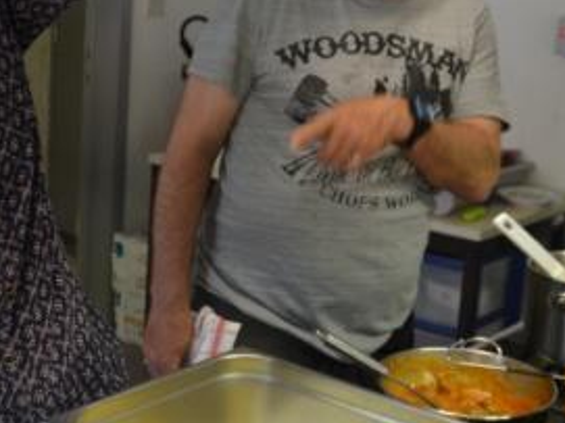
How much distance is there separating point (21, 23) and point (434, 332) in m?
2.22

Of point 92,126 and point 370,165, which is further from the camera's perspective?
point 92,126

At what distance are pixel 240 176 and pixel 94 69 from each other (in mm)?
2379

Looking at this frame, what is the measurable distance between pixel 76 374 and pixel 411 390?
409mm

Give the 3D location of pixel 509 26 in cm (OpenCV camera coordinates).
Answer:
(75, -61, 364)

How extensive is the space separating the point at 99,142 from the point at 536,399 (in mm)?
2982

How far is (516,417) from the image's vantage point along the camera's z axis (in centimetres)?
122

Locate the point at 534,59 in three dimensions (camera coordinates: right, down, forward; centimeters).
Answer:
(82, -50, 361)

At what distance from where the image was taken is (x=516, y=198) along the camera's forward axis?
3.44 meters

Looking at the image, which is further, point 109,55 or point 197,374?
point 109,55

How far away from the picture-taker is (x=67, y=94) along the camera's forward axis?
4.62 metres

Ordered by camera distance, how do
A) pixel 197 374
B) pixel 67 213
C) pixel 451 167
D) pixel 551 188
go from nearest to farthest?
1. pixel 197 374
2. pixel 451 167
3. pixel 551 188
4. pixel 67 213

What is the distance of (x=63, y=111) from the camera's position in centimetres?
467

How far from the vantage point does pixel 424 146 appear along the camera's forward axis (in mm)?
1746

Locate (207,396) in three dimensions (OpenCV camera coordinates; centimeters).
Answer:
(-8, 20, 122)

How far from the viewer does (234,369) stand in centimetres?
125

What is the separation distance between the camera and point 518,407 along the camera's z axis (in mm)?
1380

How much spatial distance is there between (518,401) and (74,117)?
3.49m

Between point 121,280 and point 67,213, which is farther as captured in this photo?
point 67,213

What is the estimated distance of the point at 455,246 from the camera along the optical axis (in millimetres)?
3176

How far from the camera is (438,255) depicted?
3.22 metres

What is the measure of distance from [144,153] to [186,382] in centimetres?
308

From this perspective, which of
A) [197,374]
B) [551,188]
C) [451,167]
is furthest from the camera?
[551,188]
